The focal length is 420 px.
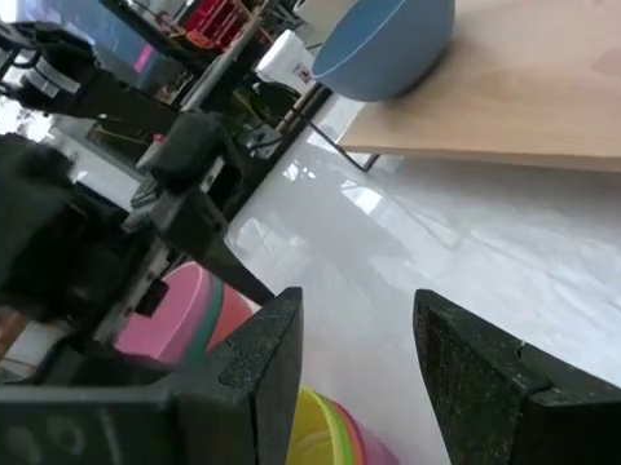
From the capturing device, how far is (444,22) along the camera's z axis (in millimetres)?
343

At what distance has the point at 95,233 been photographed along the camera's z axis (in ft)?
0.654

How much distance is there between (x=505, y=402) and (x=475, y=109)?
0.896ft

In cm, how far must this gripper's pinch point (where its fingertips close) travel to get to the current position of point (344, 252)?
30.3

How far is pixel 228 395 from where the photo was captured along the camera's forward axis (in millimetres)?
57

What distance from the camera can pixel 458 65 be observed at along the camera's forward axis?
13.81 inches

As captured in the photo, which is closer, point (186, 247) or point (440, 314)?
point (440, 314)

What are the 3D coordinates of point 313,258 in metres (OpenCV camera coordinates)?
(0.004, 0.029, 0.454)

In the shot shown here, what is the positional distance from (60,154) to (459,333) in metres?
0.165

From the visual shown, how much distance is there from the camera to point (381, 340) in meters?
0.303

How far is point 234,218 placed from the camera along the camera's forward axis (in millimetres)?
764

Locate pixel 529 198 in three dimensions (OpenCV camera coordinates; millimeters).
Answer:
(144, -23, 270)

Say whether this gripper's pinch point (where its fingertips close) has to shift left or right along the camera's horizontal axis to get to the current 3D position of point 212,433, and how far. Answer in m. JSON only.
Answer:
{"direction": "left", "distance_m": 0.024}

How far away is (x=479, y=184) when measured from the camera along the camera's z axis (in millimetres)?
317

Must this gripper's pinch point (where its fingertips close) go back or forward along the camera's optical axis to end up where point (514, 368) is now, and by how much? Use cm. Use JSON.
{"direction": "back", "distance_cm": 4.6}

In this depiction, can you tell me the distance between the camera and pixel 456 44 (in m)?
0.378

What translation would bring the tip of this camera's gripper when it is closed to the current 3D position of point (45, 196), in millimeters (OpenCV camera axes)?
(-114, -32, 51)

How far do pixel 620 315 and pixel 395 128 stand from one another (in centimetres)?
23.5

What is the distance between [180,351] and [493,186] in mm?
270

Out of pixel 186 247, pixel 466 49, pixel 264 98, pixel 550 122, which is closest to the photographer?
pixel 186 247

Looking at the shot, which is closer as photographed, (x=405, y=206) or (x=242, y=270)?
(x=242, y=270)

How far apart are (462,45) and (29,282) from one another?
0.368 meters

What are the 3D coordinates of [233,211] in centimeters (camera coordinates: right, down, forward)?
(-13.9, -3.9, 76.6)

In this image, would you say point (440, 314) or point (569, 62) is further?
point (569, 62)

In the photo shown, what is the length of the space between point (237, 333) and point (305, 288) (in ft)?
1.165

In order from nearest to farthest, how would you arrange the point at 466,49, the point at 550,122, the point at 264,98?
the point at 550,122
the point at 466,49
the point at 264,98

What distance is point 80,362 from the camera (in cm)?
18.4
